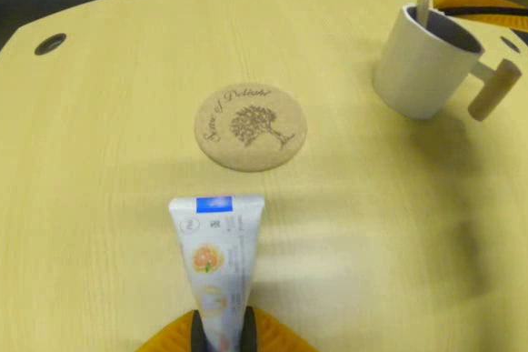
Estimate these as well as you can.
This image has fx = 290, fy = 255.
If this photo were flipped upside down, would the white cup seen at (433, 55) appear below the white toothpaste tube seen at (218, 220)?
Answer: yes
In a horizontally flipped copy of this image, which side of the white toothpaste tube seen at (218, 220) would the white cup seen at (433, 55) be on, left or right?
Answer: left
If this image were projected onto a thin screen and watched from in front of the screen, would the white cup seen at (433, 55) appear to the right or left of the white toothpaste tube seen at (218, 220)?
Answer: right
